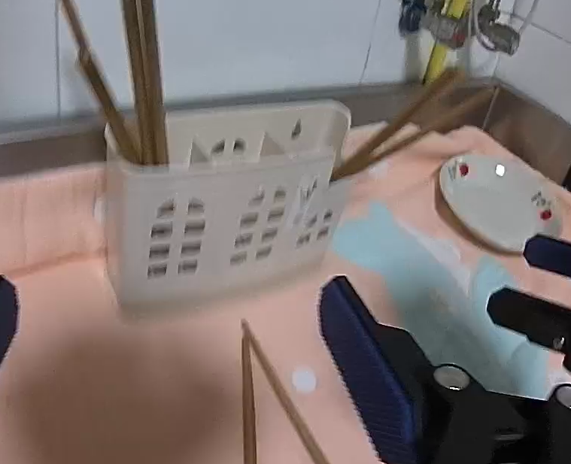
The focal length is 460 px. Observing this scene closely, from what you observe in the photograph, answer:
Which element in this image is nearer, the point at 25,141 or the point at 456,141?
the point at 25,141

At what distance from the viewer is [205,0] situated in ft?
1.104

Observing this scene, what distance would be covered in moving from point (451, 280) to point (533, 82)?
1.269ft

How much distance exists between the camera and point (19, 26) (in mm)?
263

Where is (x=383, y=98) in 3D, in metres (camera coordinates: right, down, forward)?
(0.117, -0.147, 0.511)

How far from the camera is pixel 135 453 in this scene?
261 mm

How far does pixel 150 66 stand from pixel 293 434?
0.826 ft

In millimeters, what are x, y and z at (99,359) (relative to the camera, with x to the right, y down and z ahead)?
(-127, 95, 304)

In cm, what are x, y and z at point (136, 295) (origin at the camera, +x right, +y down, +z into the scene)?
(-10.6, 4.8, 32.4)

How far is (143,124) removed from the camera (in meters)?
0.230

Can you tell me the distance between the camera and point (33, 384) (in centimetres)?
27.1

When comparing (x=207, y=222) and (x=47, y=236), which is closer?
(x=207, y=222)

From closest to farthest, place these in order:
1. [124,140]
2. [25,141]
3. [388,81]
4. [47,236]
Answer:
[124,140]
[25,141]
[47,236]
[388,81]

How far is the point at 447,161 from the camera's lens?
23.41 inches

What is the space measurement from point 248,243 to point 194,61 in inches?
6.40

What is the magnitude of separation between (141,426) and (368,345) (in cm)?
23.5

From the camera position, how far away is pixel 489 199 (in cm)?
58.2

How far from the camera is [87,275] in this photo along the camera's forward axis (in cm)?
35.7

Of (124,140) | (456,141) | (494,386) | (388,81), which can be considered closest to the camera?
(124,140)

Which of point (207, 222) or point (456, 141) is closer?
point (207, 222)

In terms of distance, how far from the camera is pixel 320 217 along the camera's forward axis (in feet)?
1.217

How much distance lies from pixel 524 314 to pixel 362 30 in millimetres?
372

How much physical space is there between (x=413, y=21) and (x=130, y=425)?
48.1 cm
